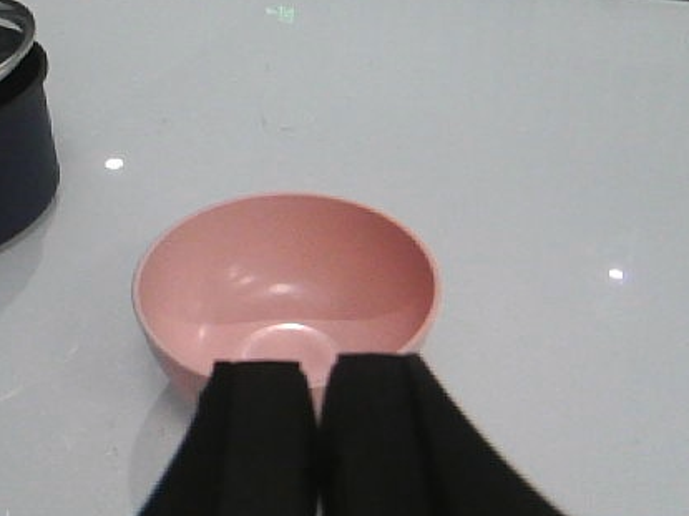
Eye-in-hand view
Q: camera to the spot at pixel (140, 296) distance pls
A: 34.7 centimeters.
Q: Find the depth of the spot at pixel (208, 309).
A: The camera is 40.4 centimeters from the spot at pixel (208, 309).
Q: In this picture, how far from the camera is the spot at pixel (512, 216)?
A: It's about 51.2 centimeters away.
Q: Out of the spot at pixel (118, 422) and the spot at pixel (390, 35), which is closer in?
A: Going with the spot at pixel (118, 422).
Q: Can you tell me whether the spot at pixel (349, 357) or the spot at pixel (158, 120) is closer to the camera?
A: The spot at pixel (349, 357) is in front.
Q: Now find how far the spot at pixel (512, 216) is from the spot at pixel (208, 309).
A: Around 20.8 centimeters, point to point.
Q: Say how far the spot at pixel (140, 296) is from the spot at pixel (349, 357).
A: Approximately 24.6 centimeters.
